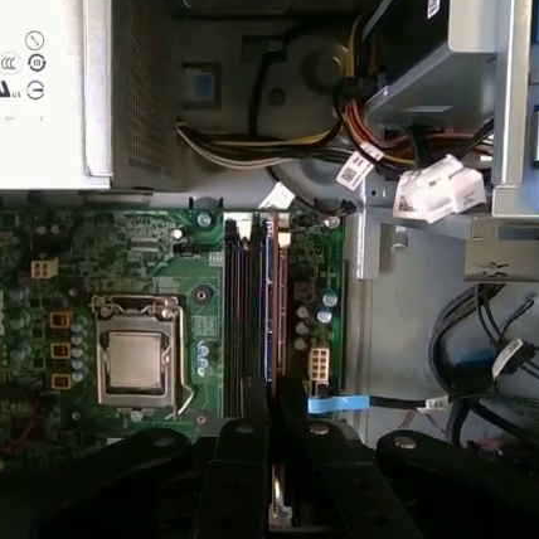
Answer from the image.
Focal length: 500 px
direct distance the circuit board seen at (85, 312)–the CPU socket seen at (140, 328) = 34 mm
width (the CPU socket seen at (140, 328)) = 48 mm
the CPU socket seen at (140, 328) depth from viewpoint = 286 mm
